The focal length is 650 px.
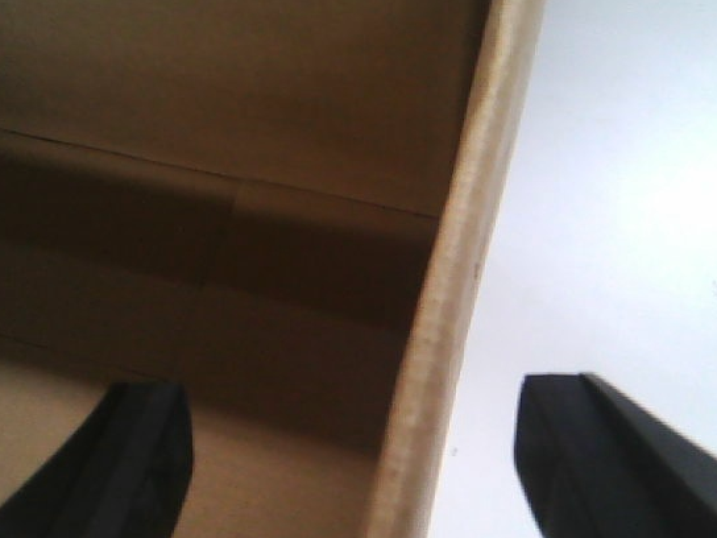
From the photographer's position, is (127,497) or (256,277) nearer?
(127,497)

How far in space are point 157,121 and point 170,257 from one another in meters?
0.08

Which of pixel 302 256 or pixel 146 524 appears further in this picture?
pixel 302 256

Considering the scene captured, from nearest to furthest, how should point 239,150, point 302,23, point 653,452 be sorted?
point 653,452 < point 302,23 < point 239,150

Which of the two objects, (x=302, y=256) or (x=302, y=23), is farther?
(x=302, y=256)

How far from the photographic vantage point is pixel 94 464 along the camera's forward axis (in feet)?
0.30

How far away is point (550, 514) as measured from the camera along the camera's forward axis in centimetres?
10.0

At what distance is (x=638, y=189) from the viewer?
15.84 inches

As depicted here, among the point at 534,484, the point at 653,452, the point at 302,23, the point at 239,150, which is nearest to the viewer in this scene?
the point at 653,452

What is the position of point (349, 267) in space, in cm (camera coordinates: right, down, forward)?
(-0.5, -0.1, 36.2)

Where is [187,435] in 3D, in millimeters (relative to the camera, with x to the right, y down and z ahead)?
(-30, 30, 116)

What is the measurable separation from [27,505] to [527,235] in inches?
13.81

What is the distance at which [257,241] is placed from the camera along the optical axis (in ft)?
1.23

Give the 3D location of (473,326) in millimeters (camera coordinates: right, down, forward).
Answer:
(67, 34, 382)

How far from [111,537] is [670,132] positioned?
1.382ft

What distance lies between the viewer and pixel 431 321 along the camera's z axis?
93 mm

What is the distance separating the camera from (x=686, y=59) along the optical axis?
42.9cm

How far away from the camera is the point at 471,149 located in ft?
0.34

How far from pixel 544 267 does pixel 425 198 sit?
10.0 centimetres

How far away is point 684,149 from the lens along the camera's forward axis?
1.341 ft

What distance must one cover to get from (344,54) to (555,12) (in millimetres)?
286

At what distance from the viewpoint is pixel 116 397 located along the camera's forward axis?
10.8 centimetres

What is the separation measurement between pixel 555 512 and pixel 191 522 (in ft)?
0.85
